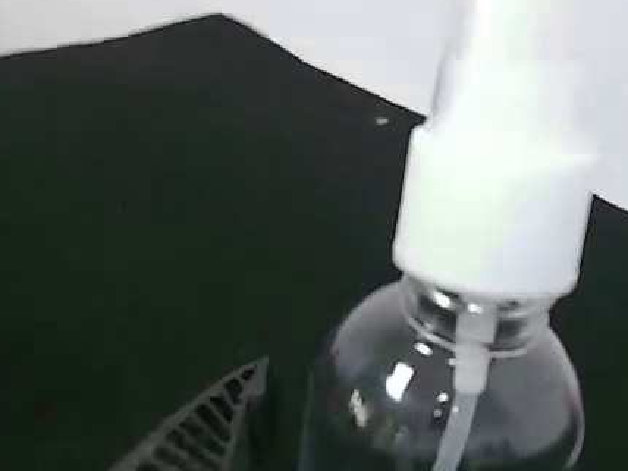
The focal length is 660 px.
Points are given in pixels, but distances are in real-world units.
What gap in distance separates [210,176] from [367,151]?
3.15 inches

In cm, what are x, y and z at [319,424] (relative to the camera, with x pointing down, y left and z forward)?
(2.8, -0.1, 9.9)

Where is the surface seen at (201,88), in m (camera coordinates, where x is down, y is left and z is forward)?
(-0.080, 0.061, 0.373)

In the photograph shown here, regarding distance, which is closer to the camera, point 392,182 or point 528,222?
point 528,222

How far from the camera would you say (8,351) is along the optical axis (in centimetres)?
21.1

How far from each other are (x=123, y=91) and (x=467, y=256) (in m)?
0.324

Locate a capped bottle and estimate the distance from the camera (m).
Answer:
(436, 462), 0.086 m

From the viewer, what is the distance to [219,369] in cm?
21.0

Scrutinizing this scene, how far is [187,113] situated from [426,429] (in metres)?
0.290

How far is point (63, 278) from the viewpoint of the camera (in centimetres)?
24.1

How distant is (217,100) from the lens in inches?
14.33

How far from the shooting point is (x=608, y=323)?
0.811 feet

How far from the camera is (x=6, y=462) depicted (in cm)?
17.8

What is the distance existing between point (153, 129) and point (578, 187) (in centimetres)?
28.9

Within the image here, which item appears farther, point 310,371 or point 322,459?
point 310,371

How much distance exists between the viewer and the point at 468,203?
0.229 feet

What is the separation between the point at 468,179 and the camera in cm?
6.9

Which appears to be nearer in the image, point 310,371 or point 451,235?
point 451,235
